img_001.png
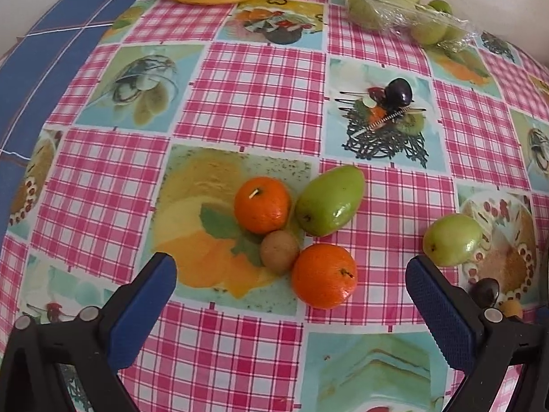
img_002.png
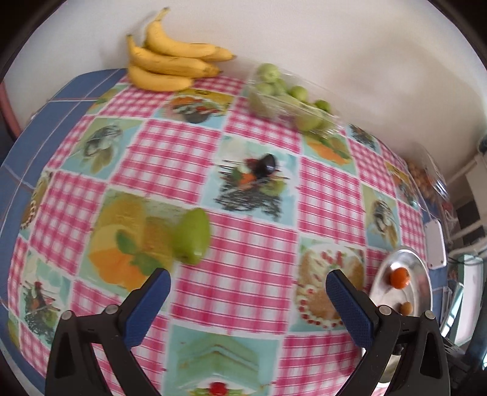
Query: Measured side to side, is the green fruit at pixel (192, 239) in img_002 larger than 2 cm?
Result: Yes
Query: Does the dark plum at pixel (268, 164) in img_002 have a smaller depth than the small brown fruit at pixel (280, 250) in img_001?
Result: No
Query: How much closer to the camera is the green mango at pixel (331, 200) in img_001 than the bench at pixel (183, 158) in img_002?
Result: 5.9 cm
